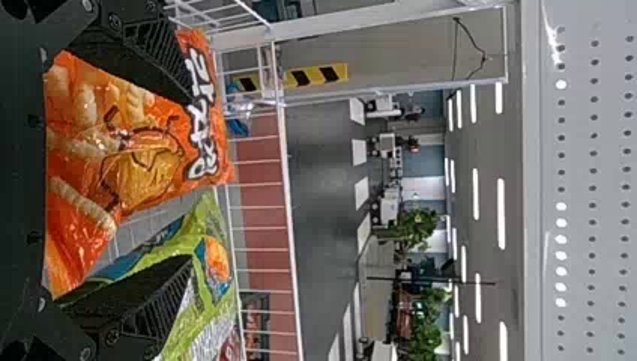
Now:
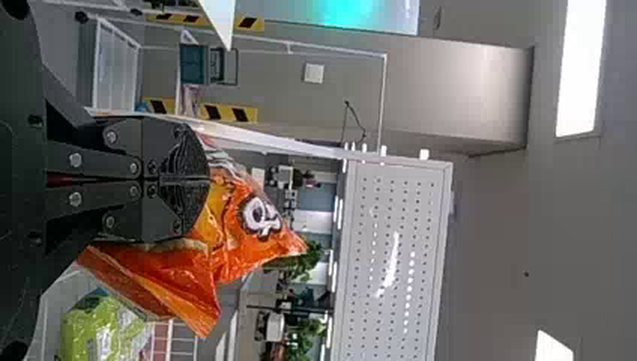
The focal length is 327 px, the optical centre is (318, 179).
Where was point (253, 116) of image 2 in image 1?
[343, 73]
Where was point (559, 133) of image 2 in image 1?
out of view
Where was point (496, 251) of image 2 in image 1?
out of view
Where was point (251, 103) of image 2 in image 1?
[340, 59]
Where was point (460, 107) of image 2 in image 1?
out of view
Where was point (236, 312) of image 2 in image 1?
[357, 283]
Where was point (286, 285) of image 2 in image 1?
[403, 255]
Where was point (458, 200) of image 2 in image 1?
hidden
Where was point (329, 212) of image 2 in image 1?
[440, 176]
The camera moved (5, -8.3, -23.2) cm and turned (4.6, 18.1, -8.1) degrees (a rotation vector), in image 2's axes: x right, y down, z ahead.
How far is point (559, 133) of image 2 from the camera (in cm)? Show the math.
In image 1: out of view, so can't triangulate
Depth ≈ 195.7 cm
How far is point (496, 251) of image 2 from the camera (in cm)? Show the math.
In image 1: out of view, so can't triangulate
Depth ≈ 248.6 cm
